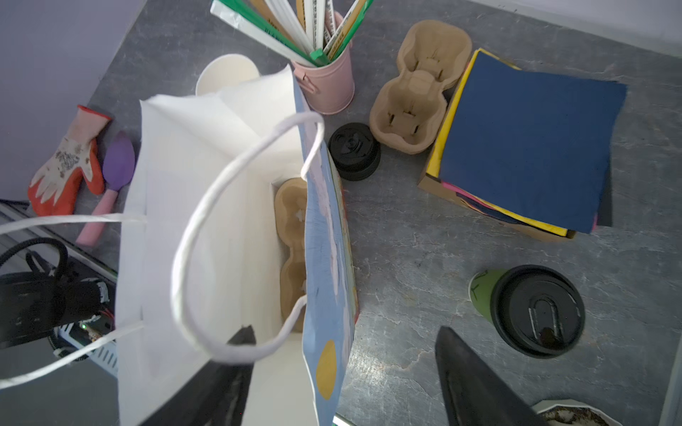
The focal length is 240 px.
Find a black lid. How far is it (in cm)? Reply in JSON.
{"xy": [353, 147], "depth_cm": 38.2}
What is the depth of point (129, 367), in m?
0.144
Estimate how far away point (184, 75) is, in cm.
49.7
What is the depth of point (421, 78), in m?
0.374
